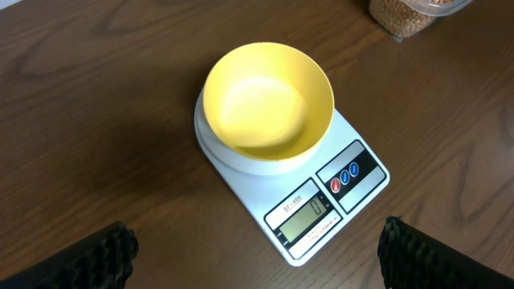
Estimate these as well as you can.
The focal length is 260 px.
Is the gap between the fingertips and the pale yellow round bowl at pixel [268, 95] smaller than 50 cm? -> Yes
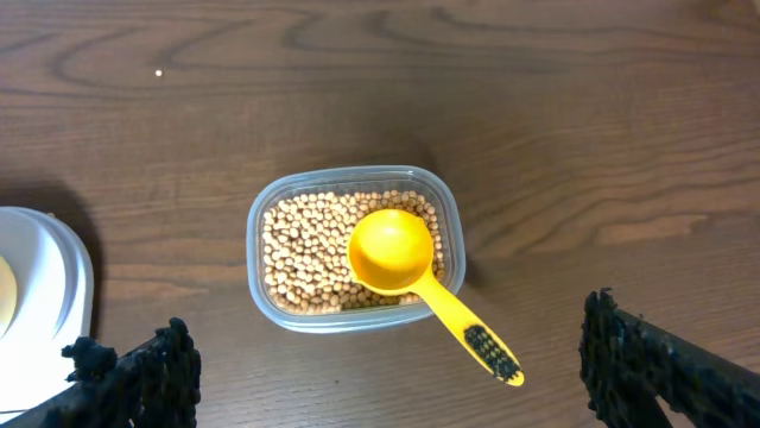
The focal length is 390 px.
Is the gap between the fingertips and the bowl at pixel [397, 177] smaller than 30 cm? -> Yes
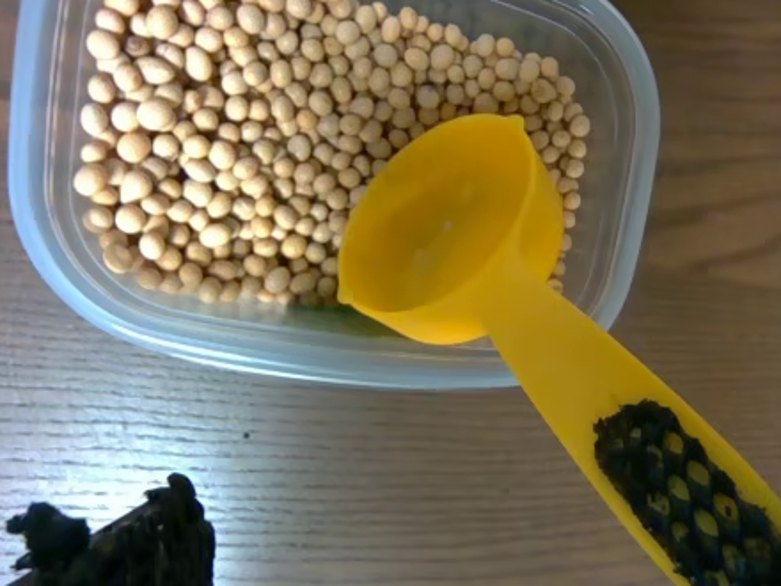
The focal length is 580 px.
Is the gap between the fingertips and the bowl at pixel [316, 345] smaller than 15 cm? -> Yes
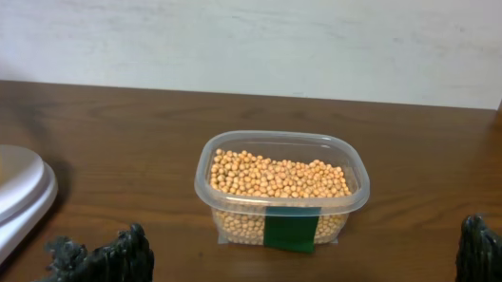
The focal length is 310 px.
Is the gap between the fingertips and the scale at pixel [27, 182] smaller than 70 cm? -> Yes
